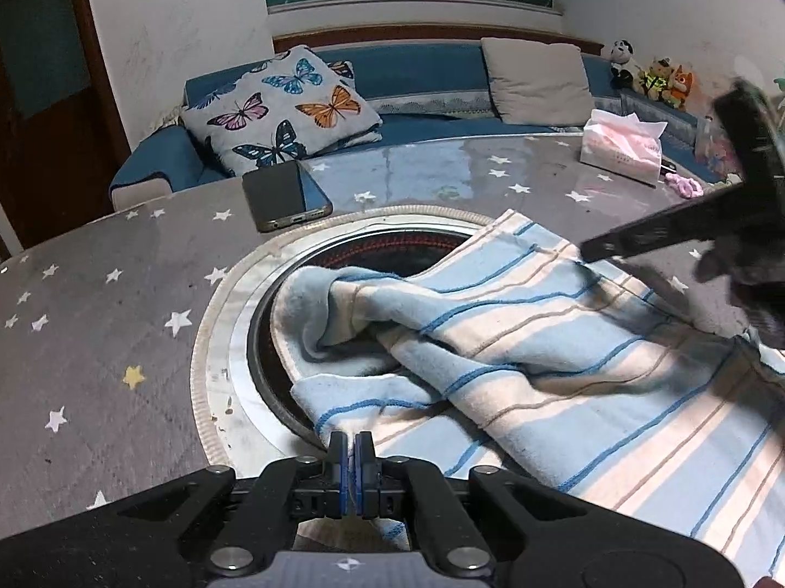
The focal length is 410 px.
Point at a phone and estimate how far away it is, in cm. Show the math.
Pixel: (282, 194)
Edge pixels: (248, 204), (318, 185)
Apparent span = sqrt((318 - 248)^2 + (204 - 185)^2) = 73 px
Real span: about 8.0 cm
Distance = focal length * real span / apparent span = 410 * 8.0 / 73 = 44.9 cm
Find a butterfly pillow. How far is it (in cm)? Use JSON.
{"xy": [291, 108], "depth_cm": 128.3}
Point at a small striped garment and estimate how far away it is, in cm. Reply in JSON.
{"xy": [540, 362], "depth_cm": 18.8}
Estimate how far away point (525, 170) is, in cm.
44.9
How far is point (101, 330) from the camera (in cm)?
31.4
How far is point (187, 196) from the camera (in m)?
0.49
